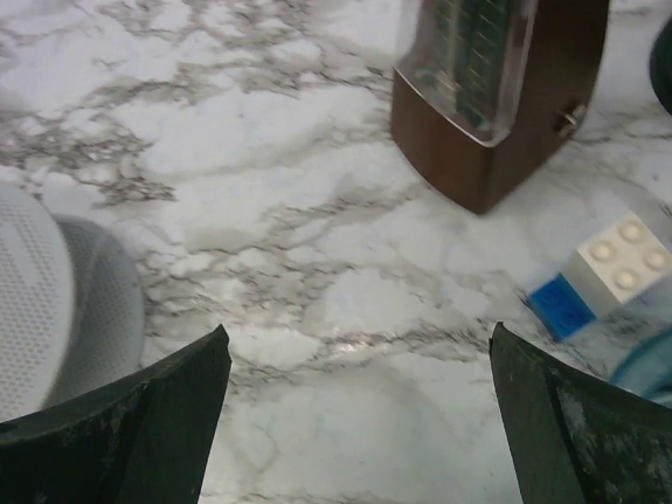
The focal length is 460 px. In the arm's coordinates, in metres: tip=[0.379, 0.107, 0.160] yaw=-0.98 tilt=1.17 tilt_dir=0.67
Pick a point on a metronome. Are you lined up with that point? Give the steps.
Metronome: pixel (497, 75)
Spot straight below the gripper: (409, 380)
Offset right in the picture ≈ 0.057 m
Offset up in the picture ≈ 0.128 m
Picture right, in the arm's axes = (cos(yaw), sin(yaw)) = (cos(-0.98), sin(-0.98)) = (0.557, -0.830)
Picture up, in the arm's axes = (-sin(yaw), cos(yaw)) = (0.830, 0.557)
Move = offset right * picture right + offset up * picture up = 0.057 * (0.557, -0.830) + 0.128 * (0.830, 0.557) = (0.138, 0.024) m
New position = tip + move = (0.379, 0.107) + (0.138, 0.024) = (0.517, 0.131) m
Length of the move = sqrt(0.138^2 + 0.024^2) = 0.140 m
Lined up (within 0.02 m)? 0.140 >= 0.02, so no
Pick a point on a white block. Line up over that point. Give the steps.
White block: pixel (622, 260)
Spot straight below the gripper: (409, 380)
Offset right in the picture ≈ 0.106 m
Offset up in the picture ≈ 0.043 m
Picture right, in the arm's axes = (cos(yaw), sin(yaw)) = (cos(-0.98), sin(-0.98)) = (0.557, -0.830)
Picture up, in the arm's axes = (-sin(yaw), cos(yaw)) = (0.830, 0.557)
Move = offset right * picture right + offset up * picture up = 0.106 * (0.557, -0.830) + 0.043 * (0.830, 0.557) = (0.095, -0.064) m
New position = tip + move = (0.379, 0.107) + (0.095, -0.064) = (0.474, 0.043) m
Length of the move = sqrt(0.095^2 + (-0.064)^2) = 0.115 m
Already lined up (within 0.02 m)? 0.115 >= 0.02, so no
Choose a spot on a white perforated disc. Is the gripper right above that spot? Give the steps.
White perforated disc: pixel (37, 292)
Spot straight below the gripper: (409, 380)
Offset right in the picture ≈ -0.212 m
Offset up in the picture ≈ 0.050 m
Picture right, in the arm's axes = (cos(yaw), sin(yaw)) = (cos(-0.98), sin(-0.98)) = (0.557, -0.830)
Picture up, in the arm's axes = (-sin(yaw), cos(yaw)) = (0.830, 0.557)
Move = offset right * picture right + offset up * picture up = -0.212 * (0.557, -0.830) + 0.050 * (0.830, 0.557) = (-0.077, 0.204) m
New position = tip + move = (0.379, 0.107) + (-0.077, 0.204) = (0.302, 0.311) m
Length of the move = sqrt((-0.077)^2 + 0.204^2) = 0.218 m
Lined up (within 0.02 m)? 0.218 >= 0.02, so no
